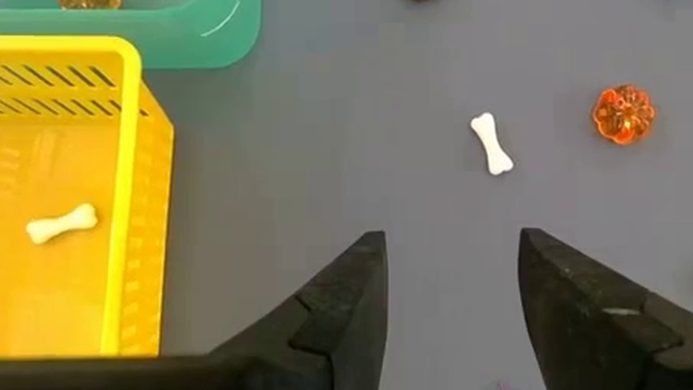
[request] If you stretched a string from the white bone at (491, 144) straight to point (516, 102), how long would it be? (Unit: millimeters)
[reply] 22 mm.
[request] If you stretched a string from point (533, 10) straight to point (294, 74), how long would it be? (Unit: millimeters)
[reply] 106 mm.
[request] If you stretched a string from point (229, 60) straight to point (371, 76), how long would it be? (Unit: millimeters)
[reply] 59 mm.
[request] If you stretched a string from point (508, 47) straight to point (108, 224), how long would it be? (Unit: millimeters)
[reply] 179 mm.
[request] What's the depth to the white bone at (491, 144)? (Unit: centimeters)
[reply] 19.8 cm.
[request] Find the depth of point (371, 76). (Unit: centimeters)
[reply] 20.9 cm.
